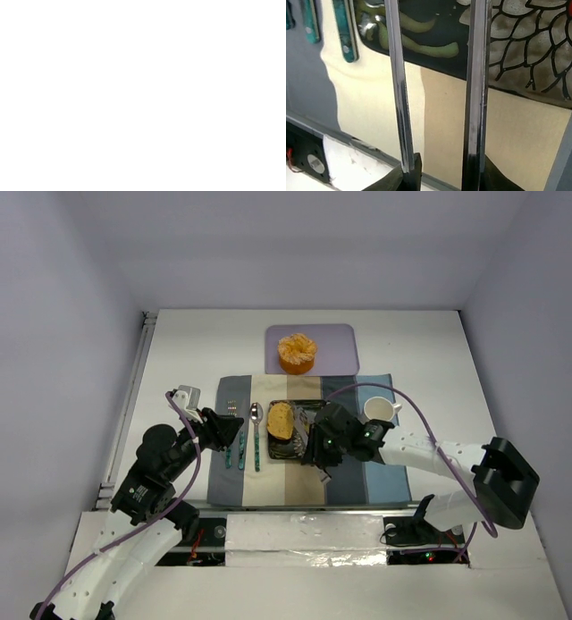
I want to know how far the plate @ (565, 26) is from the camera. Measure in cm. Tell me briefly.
Its depth is about 14.5 cm.

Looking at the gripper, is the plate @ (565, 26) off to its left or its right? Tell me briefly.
For the plate @ (565, 26), it's right.

